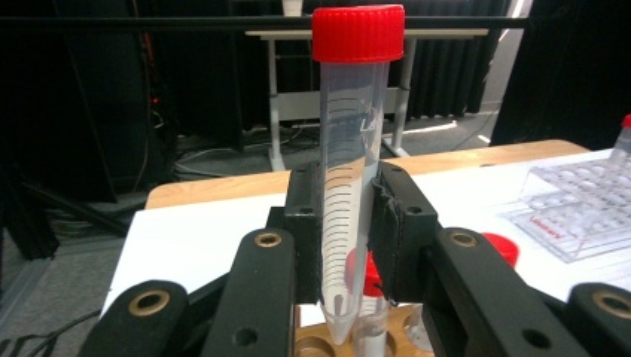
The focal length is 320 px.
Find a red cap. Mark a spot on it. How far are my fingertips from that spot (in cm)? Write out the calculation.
Where the fingertips would meet: pixel (343, 200), depth ~ 11.4 cm
Red cap: pixel (357, 33), depth ~ 6.2 cm
Ahead = object depth - fingertip depth = 6.2 - 11.4 = -5.2 cm
Right of the fingertips ~ -0.1 cm
Down from the fingertips ~ -3.6 cm
Total distance = sqrt(ahead**2 + right**2 + down**2) = sqrt((-5.2)**2 + (-0.1)**2 + (-3.6)**2) = 6.3 cm
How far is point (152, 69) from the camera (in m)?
1.76
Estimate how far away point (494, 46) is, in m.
2.38
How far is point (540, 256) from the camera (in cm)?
33.8
